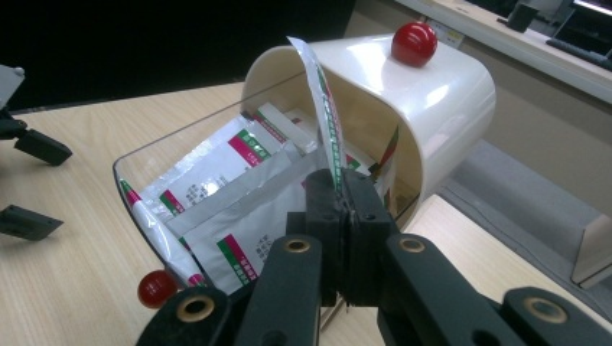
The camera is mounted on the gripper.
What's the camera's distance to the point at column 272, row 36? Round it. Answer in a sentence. Measured from the camera, the point at column 272, row 36 is 120 centimeters away.
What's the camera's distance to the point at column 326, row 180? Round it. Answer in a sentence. Measured from the camera, the point at column 326, row 180 is 11 centimeters away.
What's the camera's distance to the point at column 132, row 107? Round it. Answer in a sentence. Measured from the camera, the point at column 132, row 107 is 42 centimeters away.
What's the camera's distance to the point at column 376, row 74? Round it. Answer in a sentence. Measured from the camera, the point at column 376, row 74 is 16 centimeters away.
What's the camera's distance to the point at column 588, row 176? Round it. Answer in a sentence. Measured from the camera, the point at column 588, row 176 is 120 centimeters away.
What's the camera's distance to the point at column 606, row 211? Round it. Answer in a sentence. Measured from the camera, the point at column 606, row 211 is 120 centimeters away.
